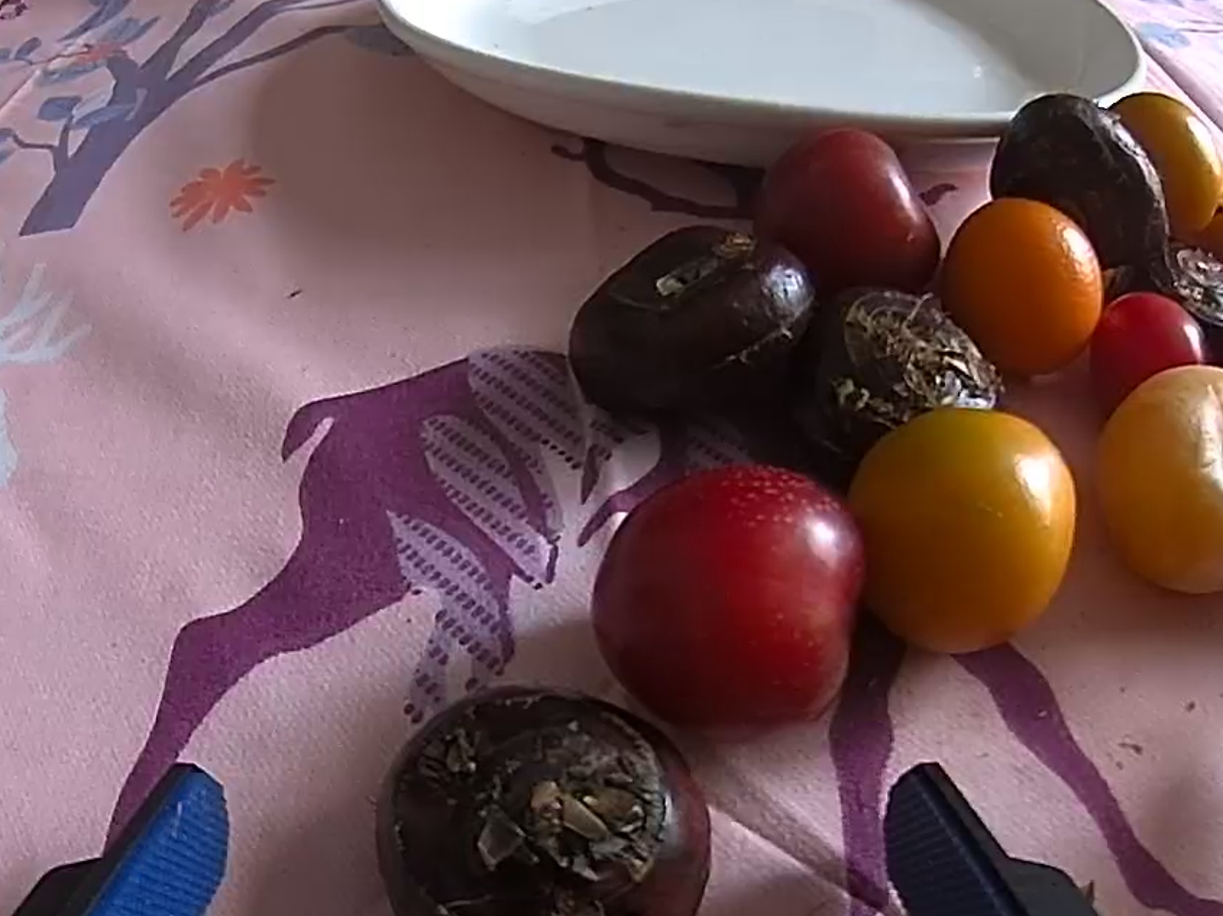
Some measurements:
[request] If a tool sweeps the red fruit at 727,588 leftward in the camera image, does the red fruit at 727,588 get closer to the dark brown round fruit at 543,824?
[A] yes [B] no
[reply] [A] yes
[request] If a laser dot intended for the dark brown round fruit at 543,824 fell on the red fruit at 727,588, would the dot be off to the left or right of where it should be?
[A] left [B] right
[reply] [B] right
